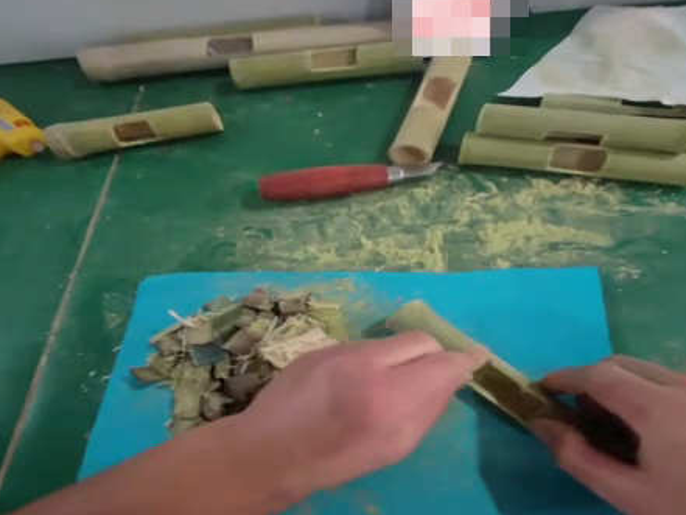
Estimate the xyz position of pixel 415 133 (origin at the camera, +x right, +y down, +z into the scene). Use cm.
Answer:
(5.4, -11.4, 39.3)

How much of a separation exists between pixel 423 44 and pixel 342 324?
0.349 metres

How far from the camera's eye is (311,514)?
0.235 metres

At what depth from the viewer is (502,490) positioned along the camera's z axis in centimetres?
22.9

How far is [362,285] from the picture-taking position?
329 mm

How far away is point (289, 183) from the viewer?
368mm

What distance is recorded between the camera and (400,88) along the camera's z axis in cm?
46.6

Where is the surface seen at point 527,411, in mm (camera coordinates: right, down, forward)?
(94, 104, 239)

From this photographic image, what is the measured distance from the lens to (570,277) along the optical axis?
308 millimetres

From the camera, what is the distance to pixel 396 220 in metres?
0.364

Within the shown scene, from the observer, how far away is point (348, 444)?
7.69 inches

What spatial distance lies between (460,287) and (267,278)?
128 millimetres

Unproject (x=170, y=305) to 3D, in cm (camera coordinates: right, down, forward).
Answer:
(-11.4, 4.4, 33.9)

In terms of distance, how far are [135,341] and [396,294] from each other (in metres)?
0.173

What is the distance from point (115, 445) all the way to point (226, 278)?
0.153 meters

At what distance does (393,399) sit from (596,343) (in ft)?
0.477

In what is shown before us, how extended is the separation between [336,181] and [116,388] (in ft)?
0.755

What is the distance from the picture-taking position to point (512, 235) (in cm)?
34.1
